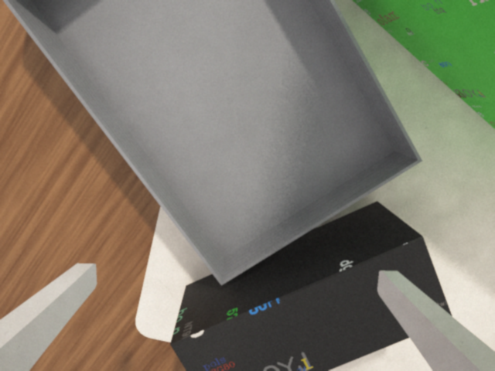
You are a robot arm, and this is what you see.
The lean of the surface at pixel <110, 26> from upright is 90°.
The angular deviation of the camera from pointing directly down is 14°.
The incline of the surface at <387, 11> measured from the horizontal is 90°.
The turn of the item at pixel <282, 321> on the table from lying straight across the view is 25°.
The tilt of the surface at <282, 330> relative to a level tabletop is 0°.
